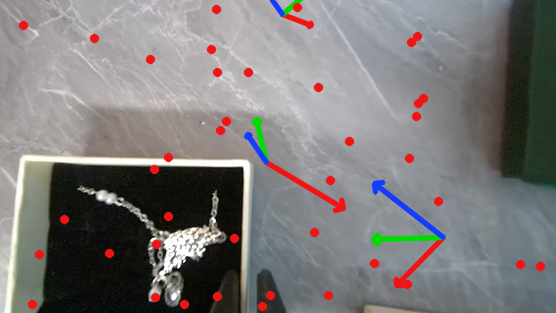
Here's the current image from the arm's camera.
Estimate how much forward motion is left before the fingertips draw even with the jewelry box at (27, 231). 1.3 cm
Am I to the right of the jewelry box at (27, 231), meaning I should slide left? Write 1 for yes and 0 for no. 1
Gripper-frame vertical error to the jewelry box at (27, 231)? Up by 1.0 cm
